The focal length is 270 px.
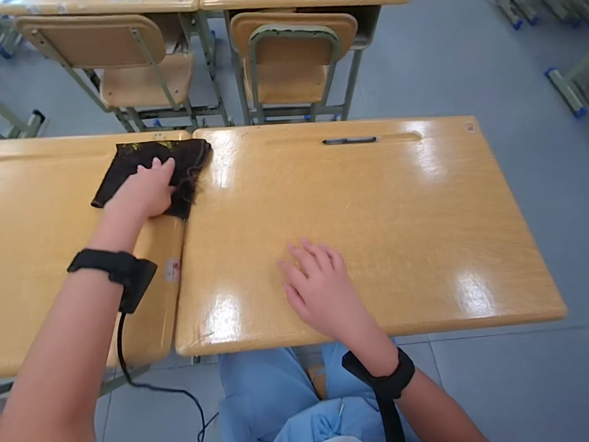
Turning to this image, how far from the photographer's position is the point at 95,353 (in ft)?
0.857

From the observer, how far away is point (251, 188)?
0.489 m

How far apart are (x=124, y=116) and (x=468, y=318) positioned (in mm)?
1498

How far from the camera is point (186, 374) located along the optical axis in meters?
1.035

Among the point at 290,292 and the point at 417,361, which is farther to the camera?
the point at 417,361

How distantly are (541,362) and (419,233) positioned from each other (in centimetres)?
86.3

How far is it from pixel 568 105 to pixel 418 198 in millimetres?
2134

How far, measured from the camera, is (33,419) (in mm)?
212

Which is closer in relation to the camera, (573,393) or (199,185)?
(199,185)

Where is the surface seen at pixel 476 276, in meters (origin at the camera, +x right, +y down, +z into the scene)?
(0.284, 0.086, 0.428)

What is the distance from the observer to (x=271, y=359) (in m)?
0.592

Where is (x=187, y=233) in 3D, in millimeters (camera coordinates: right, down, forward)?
(-177, 20, 452)

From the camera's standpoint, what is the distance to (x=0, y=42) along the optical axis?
1.692 metres

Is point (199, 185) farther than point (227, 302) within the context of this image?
Yes

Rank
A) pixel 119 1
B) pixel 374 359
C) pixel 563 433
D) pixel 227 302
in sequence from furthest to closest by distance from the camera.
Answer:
pixel 563 433, pixel 119 1, pixel 227 302, pixel 374 359

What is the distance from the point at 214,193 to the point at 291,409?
0.452 metres

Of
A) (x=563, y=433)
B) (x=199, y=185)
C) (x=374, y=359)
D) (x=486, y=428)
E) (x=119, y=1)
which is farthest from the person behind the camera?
(x=486, y=428)

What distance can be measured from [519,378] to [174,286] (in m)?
1.133

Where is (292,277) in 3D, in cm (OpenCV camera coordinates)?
(-0.3, 8.0, 38.9)

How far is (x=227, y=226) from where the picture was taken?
0.458 m

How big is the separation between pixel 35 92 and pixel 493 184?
7.614 feet

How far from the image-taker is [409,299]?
1.358ft

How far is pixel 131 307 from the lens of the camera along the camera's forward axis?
345 millimetres
